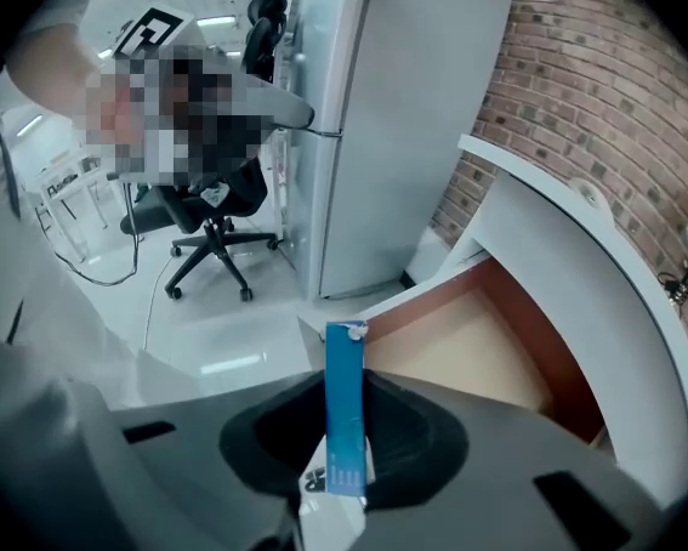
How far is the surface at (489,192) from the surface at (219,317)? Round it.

0.95 meters

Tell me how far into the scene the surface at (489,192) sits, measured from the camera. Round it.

0.15 meters

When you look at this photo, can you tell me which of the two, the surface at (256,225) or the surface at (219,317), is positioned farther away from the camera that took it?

the surface at (256,225)

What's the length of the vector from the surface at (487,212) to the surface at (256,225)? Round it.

1.27 meters

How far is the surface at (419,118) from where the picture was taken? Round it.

0.40 meters

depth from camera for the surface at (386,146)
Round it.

0.44 meters

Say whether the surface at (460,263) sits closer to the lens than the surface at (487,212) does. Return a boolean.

false

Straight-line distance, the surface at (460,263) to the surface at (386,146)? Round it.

0.41 meters

